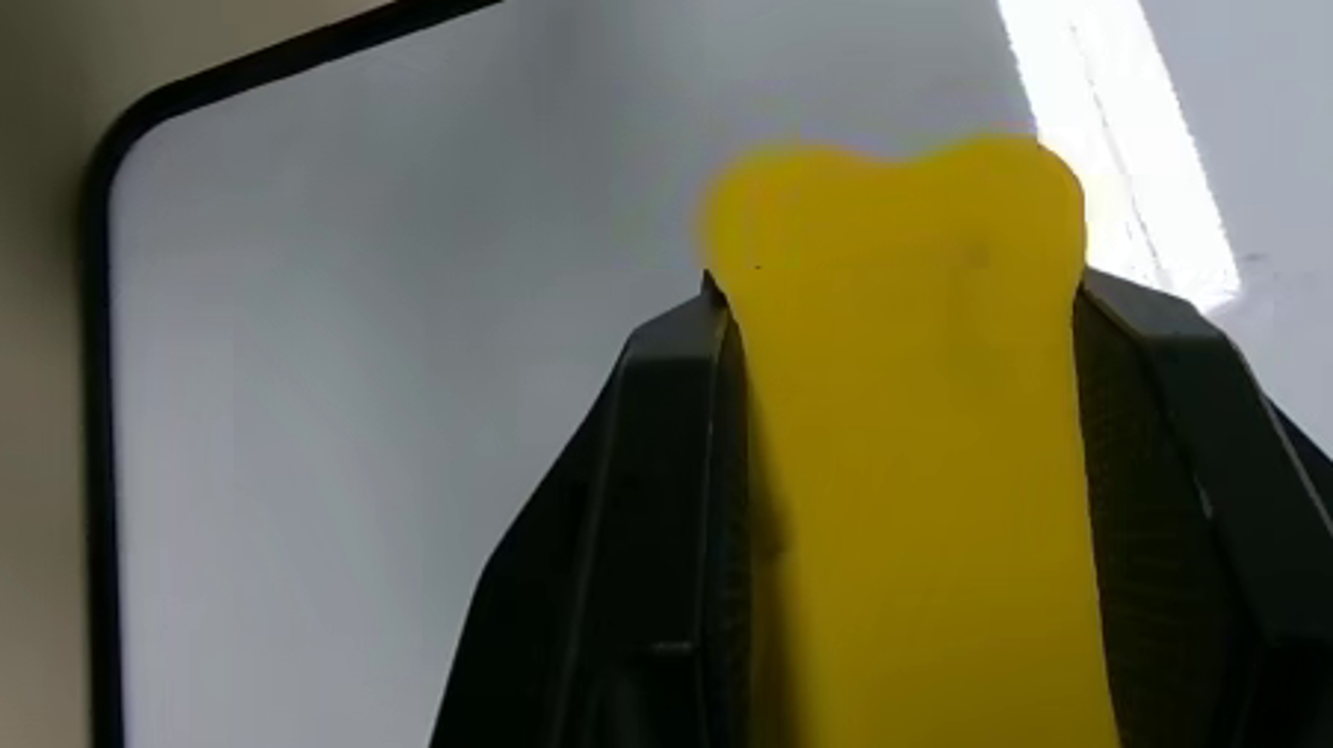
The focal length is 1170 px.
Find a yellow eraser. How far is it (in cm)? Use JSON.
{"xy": [902, 486], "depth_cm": 9.0}
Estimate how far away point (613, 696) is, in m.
0.061
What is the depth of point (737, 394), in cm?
8.9
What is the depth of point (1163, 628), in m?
0.072
